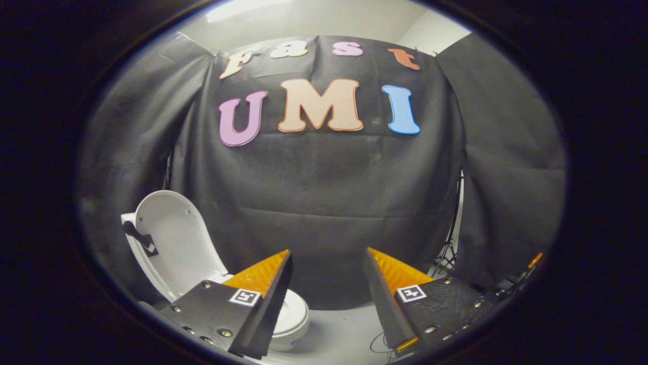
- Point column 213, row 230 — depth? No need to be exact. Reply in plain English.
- Roughly 30 inches from the viewpoint.
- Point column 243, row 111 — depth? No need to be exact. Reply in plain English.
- Roughly 27 inches from the viewpoint.
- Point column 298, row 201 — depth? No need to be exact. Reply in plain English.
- Roughly 27 inches from the viewpoint.
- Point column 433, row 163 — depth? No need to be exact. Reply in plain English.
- Roughly 25 inches from the viewpoint.
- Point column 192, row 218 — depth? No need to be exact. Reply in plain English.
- Roughly 20 inches from the viewpoint.
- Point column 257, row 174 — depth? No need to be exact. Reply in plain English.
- Roughly 28 inches from the viewpoint.
